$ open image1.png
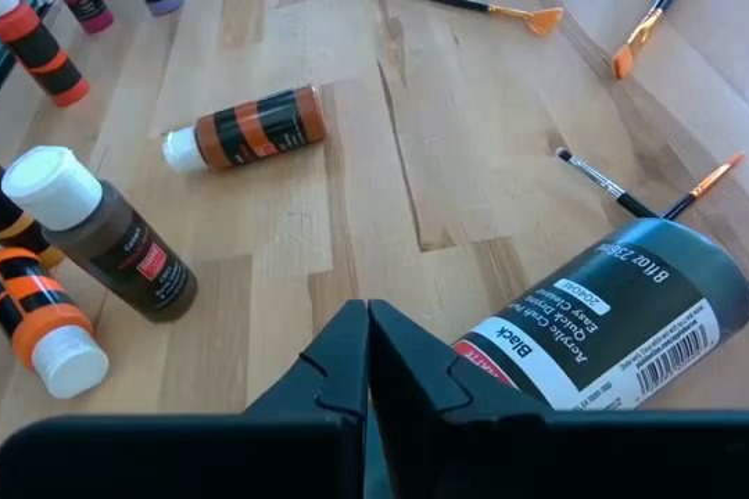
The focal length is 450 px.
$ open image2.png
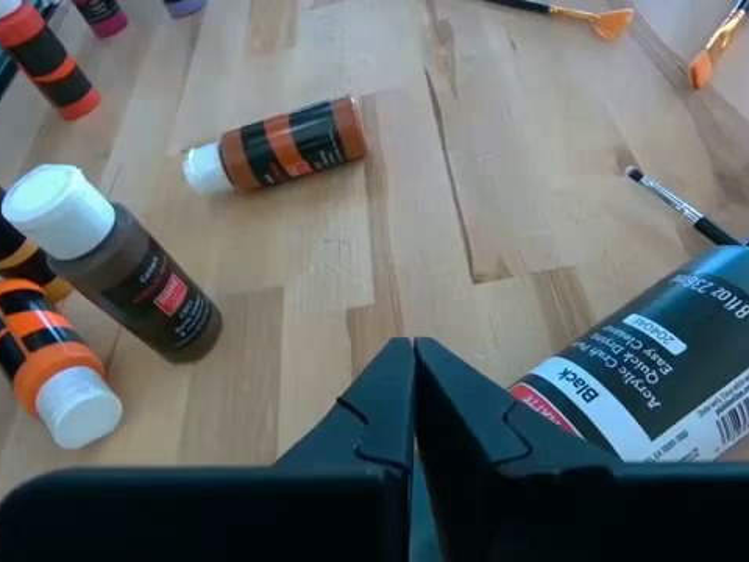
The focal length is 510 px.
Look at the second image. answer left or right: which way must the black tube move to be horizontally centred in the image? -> left
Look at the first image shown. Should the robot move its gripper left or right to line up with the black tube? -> right
